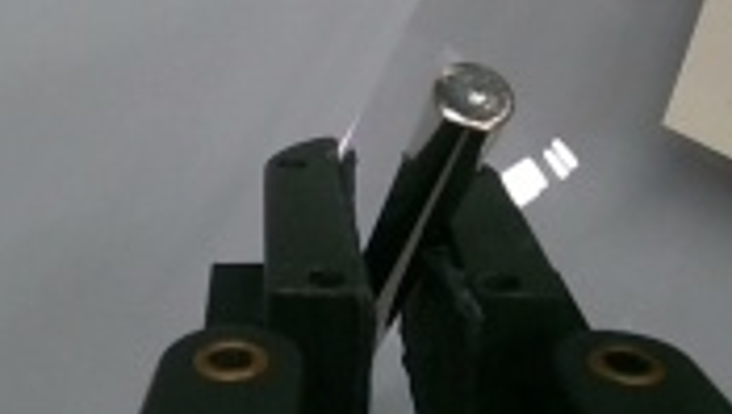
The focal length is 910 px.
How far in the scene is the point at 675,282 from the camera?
162 mm

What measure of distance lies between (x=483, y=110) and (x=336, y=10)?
0.109 m

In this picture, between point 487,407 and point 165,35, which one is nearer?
point 487,407

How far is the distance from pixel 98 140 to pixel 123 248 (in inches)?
0.93

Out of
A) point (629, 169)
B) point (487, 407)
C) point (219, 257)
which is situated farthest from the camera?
point (629, 169)

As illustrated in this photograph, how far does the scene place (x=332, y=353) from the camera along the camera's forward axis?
8.1cm

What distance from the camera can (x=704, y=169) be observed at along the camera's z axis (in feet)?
0.581

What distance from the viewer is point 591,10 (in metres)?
0.198

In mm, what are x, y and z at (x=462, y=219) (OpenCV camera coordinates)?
(10, 1, 94)

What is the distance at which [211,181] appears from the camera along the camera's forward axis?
0.159 m

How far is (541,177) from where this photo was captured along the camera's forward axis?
0.560ft

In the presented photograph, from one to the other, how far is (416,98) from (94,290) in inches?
2.83

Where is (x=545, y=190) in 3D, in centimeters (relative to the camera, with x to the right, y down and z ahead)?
(3.2, -0.3, 16.9)

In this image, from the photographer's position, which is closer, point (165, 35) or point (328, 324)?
point (328, 324)

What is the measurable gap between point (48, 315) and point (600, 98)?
0.113 m

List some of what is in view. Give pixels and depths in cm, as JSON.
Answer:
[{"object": "small metal pin", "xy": [470, 102], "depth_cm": 8.4}]

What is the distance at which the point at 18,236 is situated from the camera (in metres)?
0.147

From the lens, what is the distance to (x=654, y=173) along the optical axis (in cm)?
17.5
